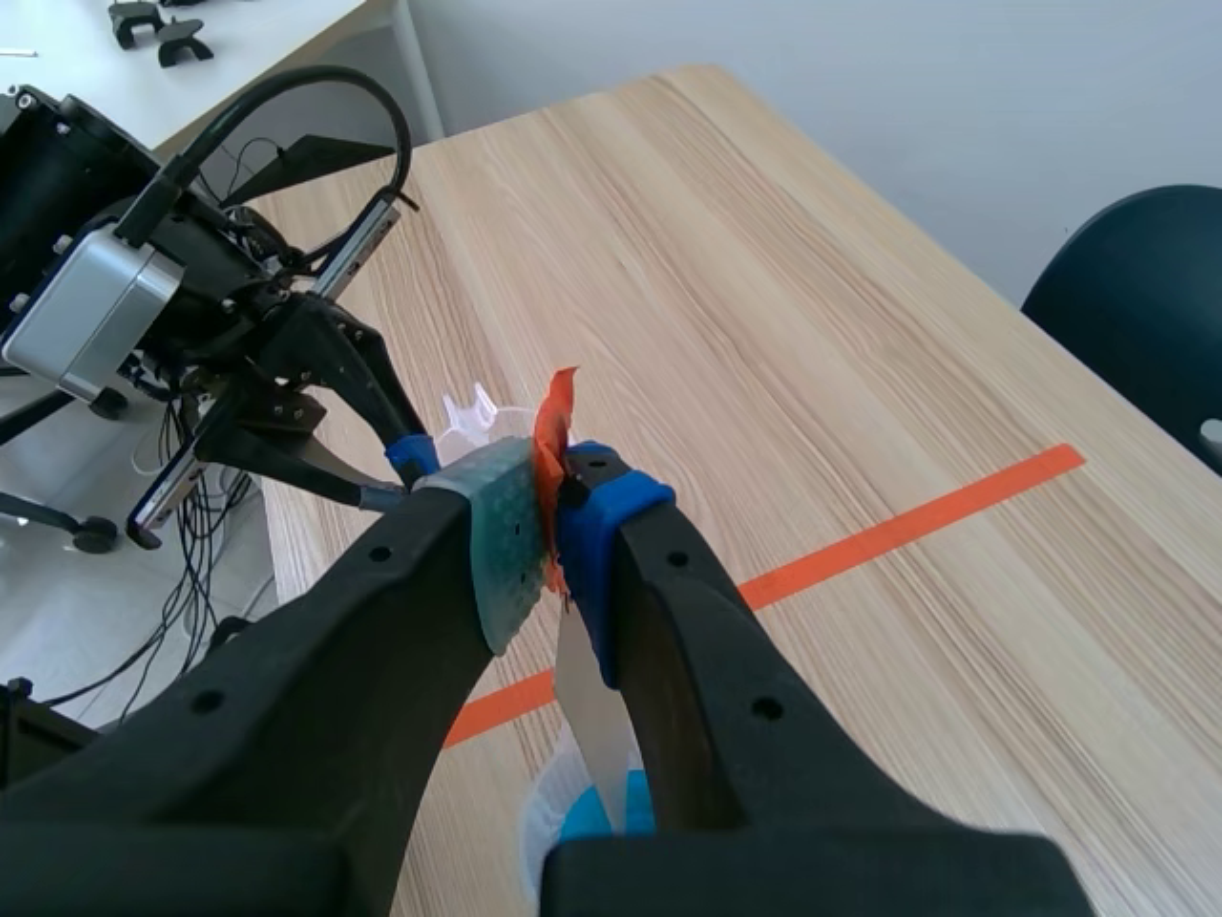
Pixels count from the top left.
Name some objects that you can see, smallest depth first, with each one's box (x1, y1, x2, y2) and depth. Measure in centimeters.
1. black plastic part: [1023, 185, 1222, 472], 58.4 cm
2. black plastic part: [158, 19, 214, 69], 106.7 cm
3. white table: [0, 0, 439, 155], 117.6 cm
4. black plastic part: [73, 516, 118, 554], 147.9 cm
5. black plastic part: [90, 388, 130, 422], 172.6 cm

